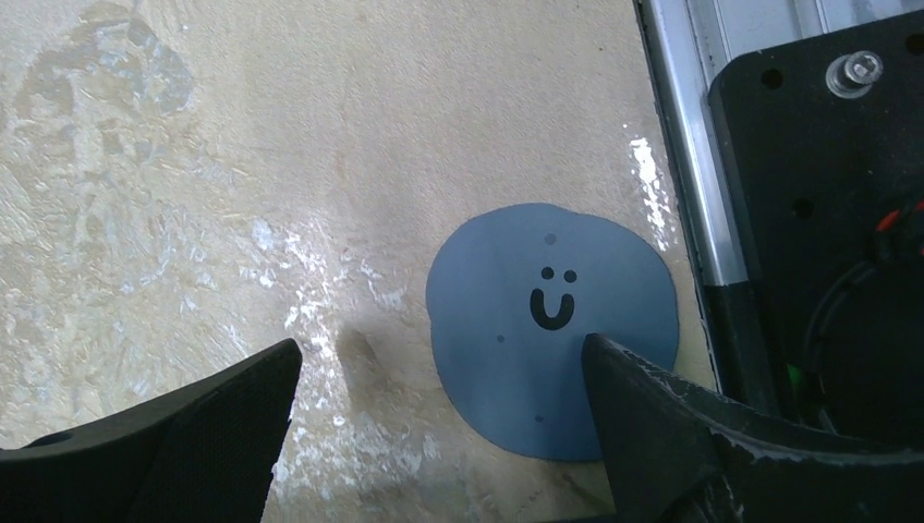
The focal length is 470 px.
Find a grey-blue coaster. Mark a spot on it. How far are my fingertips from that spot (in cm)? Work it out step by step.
Where the fingertips would meet: pixel (444, 345), depth: about 14.8 cm
Grey-blue coaster: pixel (547, 277), depth: about 15.7 cm
Ahead = object depth - fingertip depth = 15.7 - 14.8 = 0.9 cm
Right of the fingertips: about 3.4 cm
Down from the fingertips: about -2.1 cm
Total distance = sqrt(ahead^2 + right^2 + down^2) = sqrt(0.9^2 + 3.4^2 + (-2.1)^2) = 4.1 cm
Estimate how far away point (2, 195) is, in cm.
18.2
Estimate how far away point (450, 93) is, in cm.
16.3
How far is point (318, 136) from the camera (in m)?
0.17
